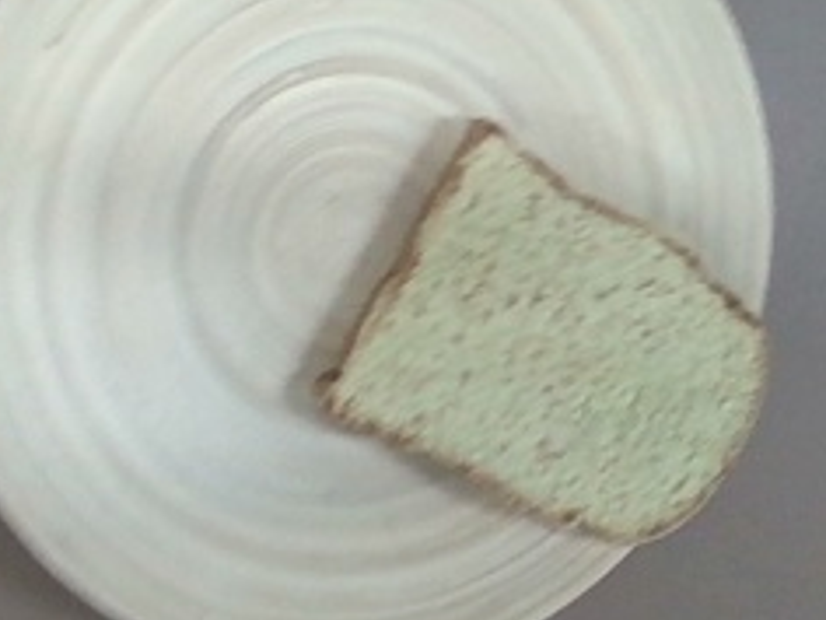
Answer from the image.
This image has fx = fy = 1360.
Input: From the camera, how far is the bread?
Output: 48.8 centimetres.
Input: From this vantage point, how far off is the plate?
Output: Its depth is about 45.9 centimetres.
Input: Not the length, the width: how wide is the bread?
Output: roughly 14.2 centimetres
